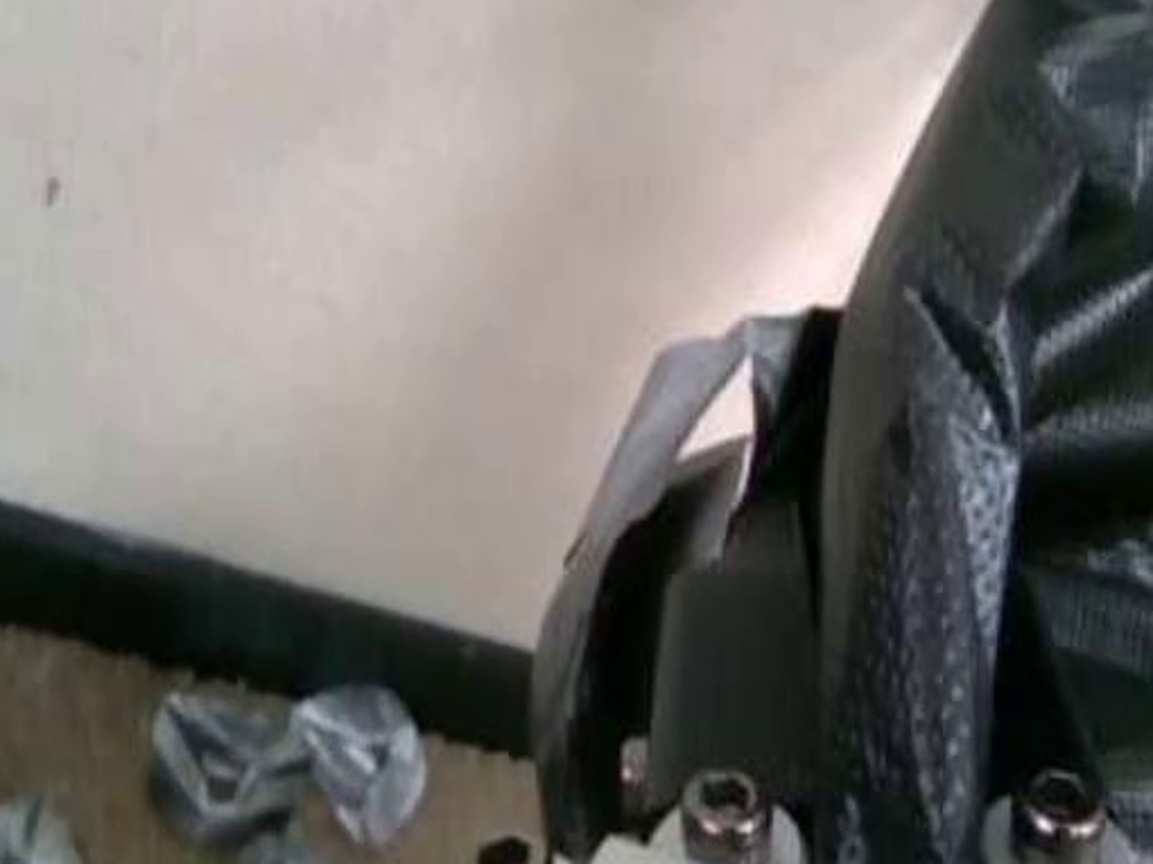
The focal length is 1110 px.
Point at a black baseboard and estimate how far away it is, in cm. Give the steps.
Pixel: (5, 562)
Endpoints: (182, 666), (211, 561)
Apparent size = √((211 − 182)² + (666 − 561)²) = 109 px
Actual size ≈ 4.4 cm
Distance from the camera = focal length × actual size / apparent size = 1110 × 4.4 / 109 = 44.8 cm
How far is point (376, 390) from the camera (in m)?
0.395
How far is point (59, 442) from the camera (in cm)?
39.2
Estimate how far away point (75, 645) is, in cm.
44.3
